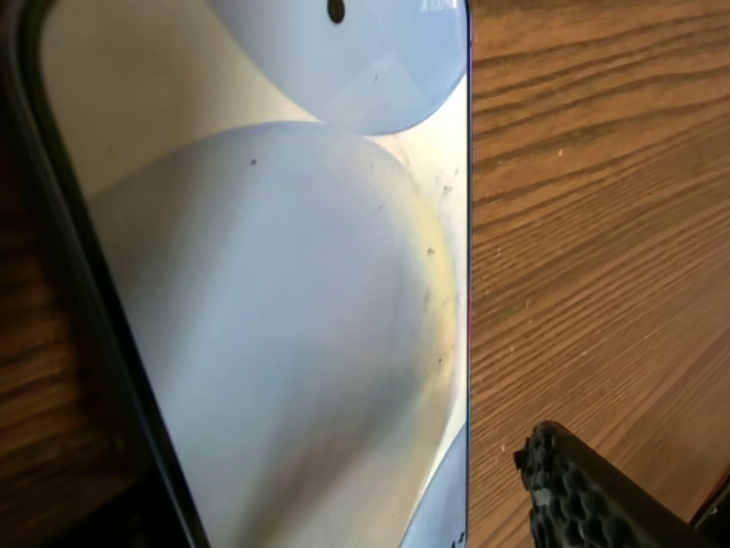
Would you say the point at (336, 128) sits under 0.06 meters away from the camera?
No.
Depth to the point at (551, 378), please. Roughly is fine. Reply in plain English.
Maybe 0.16 meters.
Is the point at (79, 219) nearer the camera than the point at (458, 478) is?
Yes.
Measure the point at (727, 142) to the point at (458, 478), straight line. Roughly is fine. Reply in plain English.
Best guess: 0.15 meters.
Which one is deeper in the image, the point at (437, 192) or the point at (727, 142)? Reply in plain English.
The point at (727, 142) is deeper.
Distance of the point at (247, 289) from the lens? Roughly is fine. Reply in plain English.
About 0.08 meters.
